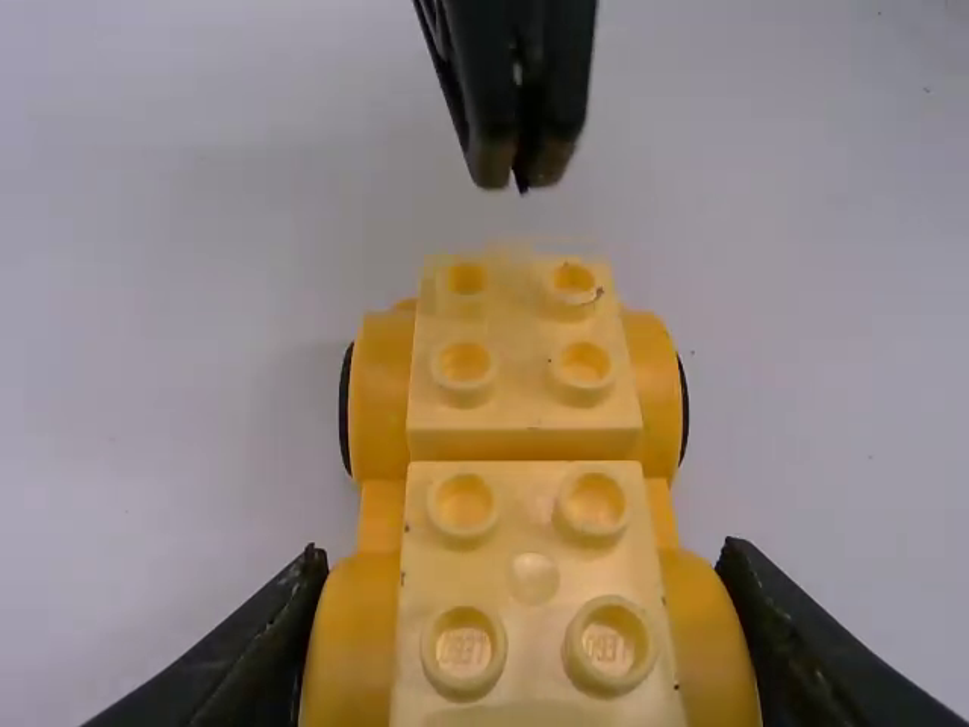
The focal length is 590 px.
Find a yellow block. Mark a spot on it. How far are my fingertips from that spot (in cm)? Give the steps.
Where the fingertips would meet: at (500, 584), depth ~ 9.5 cm
Yellow block: at (533, 621), depth ~ 6.8 cm
Forward = object depth - fingertip depth = 6.8 - 9.5 = -2.7 cm
Right of the fingertips ~ 0.4 cm
Down from the fingertips ~ -0.5 cm
Distance = sqrt(forward**2 + right**2 + down**2) = sqrt((-2.7)**2 + 0.4**2 + (-0.5)**2) = 2.8 cm
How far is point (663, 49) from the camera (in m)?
0.233
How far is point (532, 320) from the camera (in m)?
0.093
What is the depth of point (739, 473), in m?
0.124
